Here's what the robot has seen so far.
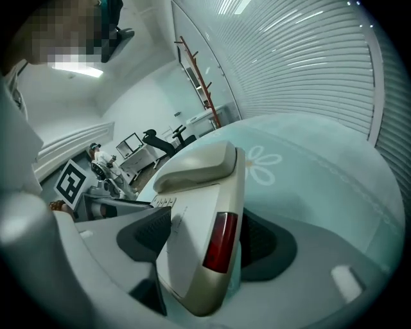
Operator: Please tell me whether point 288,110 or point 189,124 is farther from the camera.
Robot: Point 189,124 is farther.
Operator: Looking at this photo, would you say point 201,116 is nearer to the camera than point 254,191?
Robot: No
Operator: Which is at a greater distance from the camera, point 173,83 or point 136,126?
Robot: Point 136,126 is more distant.
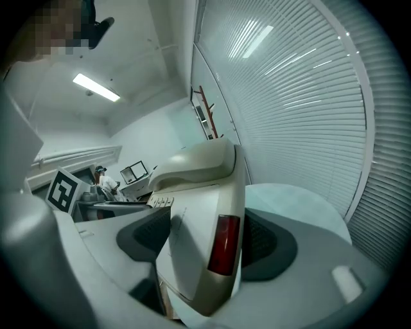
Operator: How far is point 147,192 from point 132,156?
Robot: Approximately 1.33 metres.
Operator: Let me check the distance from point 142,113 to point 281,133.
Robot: My estimate is 3.38 metres.
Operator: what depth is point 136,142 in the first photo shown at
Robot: Its depth is about 2.48 metres.
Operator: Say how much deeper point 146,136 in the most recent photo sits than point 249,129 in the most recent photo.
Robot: That's about 1.83 metres.
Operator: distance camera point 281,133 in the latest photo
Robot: 0.53 metres, roughly.
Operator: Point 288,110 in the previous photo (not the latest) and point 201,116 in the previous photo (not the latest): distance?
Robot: About 1.06 metres apart.
